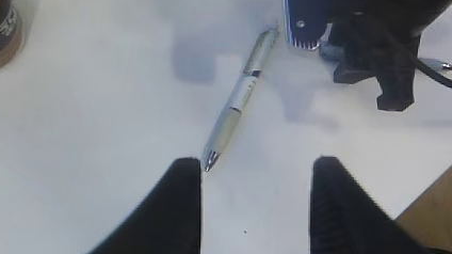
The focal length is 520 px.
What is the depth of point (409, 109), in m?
0.48
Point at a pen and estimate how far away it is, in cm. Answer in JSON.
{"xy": [231, 114], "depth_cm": 42.8}
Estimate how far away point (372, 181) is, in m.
0.45
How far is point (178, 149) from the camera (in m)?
0.42
